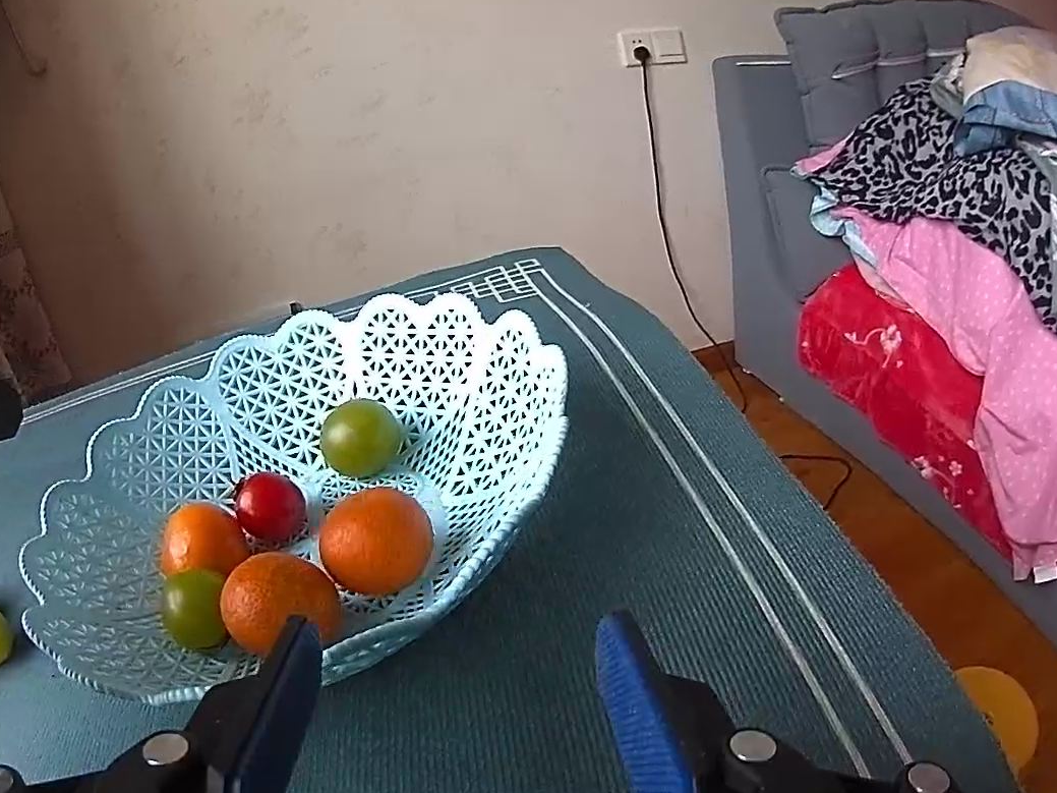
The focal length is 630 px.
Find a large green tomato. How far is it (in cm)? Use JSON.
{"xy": [360, 439], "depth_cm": 25.6}
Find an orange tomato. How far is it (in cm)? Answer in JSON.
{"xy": [201, 534], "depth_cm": 21.9}
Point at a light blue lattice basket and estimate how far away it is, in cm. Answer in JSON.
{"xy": [473, 393], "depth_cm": 26.1}
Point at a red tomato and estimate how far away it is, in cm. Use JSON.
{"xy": [270, 507], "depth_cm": 23.8}
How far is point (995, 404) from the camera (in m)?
0.742
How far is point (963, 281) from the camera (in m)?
0.799
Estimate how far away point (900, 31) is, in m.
1.014
